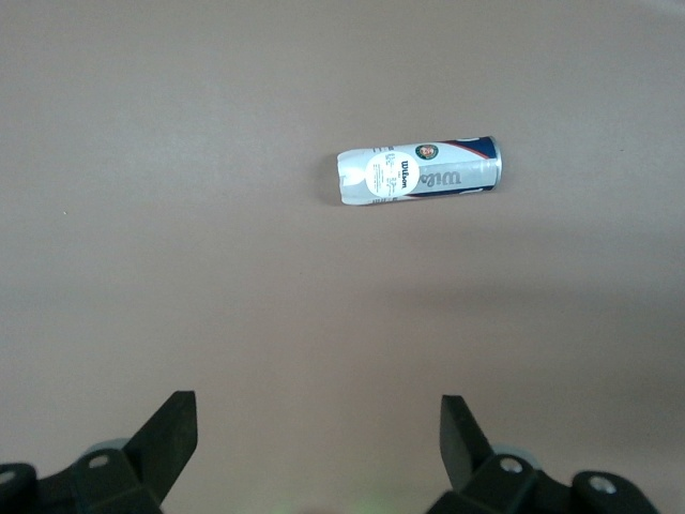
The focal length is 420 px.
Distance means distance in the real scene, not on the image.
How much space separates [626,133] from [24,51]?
34.23 inches

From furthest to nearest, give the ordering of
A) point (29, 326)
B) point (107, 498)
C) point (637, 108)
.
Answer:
1. point (29, 326)
2. point (637, 108)
3. point (107, 498)

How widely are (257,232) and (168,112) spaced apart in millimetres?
213

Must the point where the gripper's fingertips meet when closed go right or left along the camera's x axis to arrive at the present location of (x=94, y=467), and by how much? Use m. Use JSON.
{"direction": "left", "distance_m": 0.051}

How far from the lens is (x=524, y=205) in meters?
0.617

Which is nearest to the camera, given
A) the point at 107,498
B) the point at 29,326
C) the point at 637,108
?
the point at 107,498

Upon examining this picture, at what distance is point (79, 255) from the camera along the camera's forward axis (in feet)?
2.078

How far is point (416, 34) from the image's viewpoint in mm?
577

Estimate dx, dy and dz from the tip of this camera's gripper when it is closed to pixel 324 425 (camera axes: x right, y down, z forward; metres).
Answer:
(-0.024, 0.208, 0.517)

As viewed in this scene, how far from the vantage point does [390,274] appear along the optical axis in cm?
63.7

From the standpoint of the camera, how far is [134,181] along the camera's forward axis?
61.3cm

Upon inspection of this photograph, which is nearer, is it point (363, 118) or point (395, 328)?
point (363, 118)

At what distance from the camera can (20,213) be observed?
62.2 centimetres

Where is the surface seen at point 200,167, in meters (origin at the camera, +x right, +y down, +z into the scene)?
(-0.214, -0.138, 0.610)

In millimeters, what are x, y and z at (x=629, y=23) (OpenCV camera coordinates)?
(394, -331, 572)

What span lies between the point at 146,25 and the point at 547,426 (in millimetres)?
863

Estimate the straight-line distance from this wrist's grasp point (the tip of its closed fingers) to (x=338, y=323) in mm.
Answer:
487

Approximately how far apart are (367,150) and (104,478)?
1.665 ft

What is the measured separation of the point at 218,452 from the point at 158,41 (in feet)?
2.107

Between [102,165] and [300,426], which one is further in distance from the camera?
[300,426]

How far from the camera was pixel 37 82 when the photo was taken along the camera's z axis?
1.935 feet

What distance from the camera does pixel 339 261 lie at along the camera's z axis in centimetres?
63.4

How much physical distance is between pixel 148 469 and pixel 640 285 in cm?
73.0

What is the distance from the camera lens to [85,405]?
0.677 metres

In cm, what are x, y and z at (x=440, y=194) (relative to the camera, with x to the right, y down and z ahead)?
(13.0, -9.2, 56.9)

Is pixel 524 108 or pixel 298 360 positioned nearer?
pixel 524 108

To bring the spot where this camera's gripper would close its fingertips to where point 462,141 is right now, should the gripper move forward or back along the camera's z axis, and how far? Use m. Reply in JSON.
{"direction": "forward", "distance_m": 0.383}
